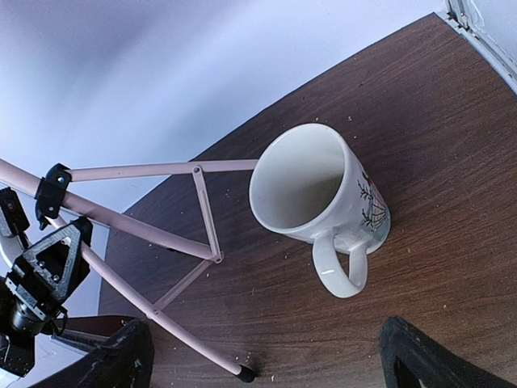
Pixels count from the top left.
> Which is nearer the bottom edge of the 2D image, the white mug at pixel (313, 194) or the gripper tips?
the gripper tips
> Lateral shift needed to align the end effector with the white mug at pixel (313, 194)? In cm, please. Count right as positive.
+4.8
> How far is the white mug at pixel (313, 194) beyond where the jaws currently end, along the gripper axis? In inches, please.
7.1
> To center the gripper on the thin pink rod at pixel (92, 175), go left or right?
left
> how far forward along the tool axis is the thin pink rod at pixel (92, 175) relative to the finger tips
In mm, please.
170
